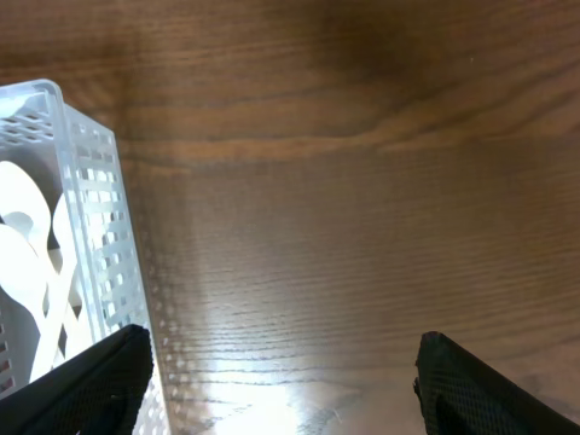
Operator: Give the depth of pixel [355, 331] relative to the camera.
Robot: 29.7 centimeters
Operator: Measure how far pixel [355, 331] and pixel [415, 184] are from each other.
Robot: 11.9 centimeters
Operator: Is it more than 70 centimeters from the camera to pixel [227, 411]? Write 1 for yes and 0 for no.
Robot: 0
Operator: Could you estimate how far pixel [289, 331] is from the camera?
Robot: 29.6 centimeters
